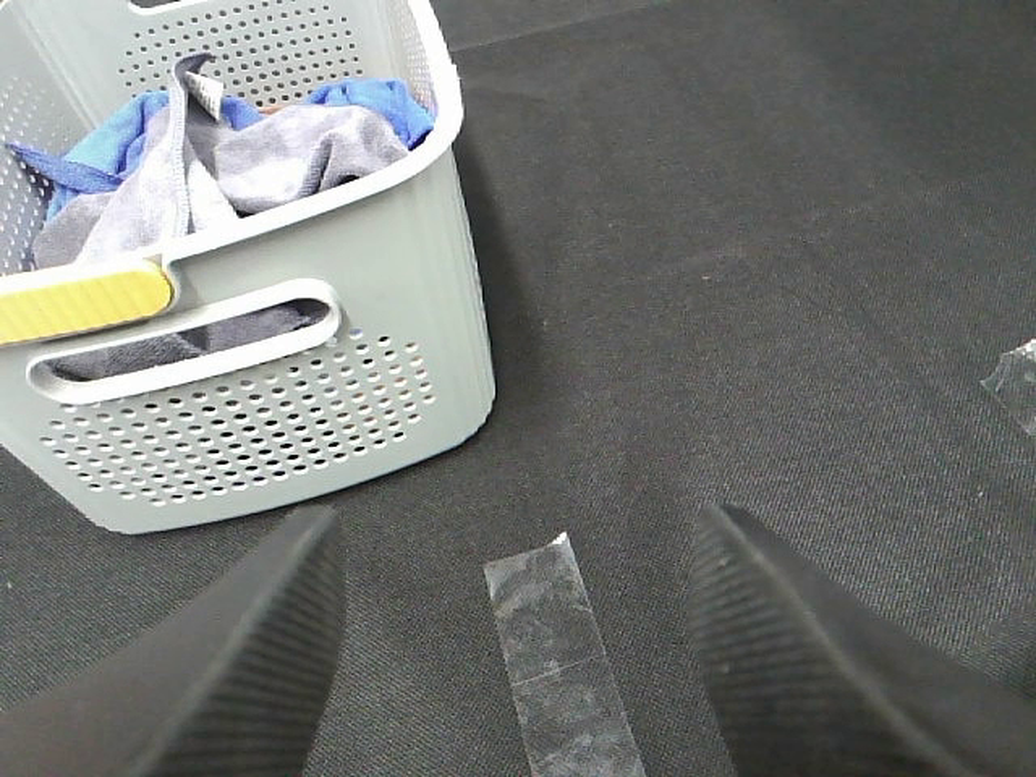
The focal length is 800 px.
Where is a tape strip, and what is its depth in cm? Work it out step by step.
Position in the image: (551, 649)
Edges: (510, 685), (605, 654)
Span in the image = √((605 − 510)² + (685 − 654)²) = 100 px
Actual span ≈ 4.5 cm
Distance = focal length × actual span ÷ span in the image = 800 × 4.5 ÷ 100 = 36.0 cm
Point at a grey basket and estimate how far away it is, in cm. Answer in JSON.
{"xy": [324, 405], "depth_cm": 37.2}
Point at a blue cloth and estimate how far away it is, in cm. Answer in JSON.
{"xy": [389, 99], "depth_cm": 53.3}
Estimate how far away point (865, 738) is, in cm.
6.9
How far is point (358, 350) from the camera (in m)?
0.351
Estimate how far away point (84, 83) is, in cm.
57.0
